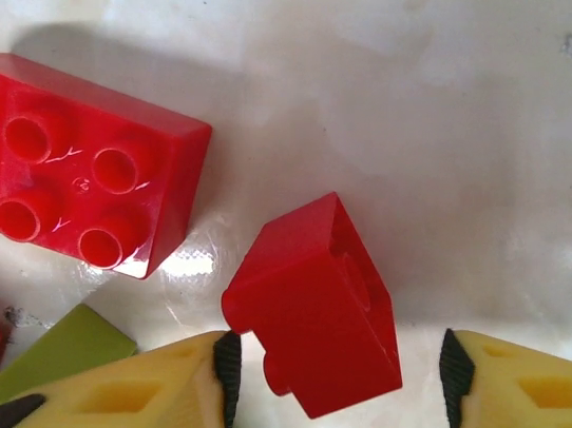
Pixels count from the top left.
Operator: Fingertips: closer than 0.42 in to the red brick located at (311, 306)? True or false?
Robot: False.
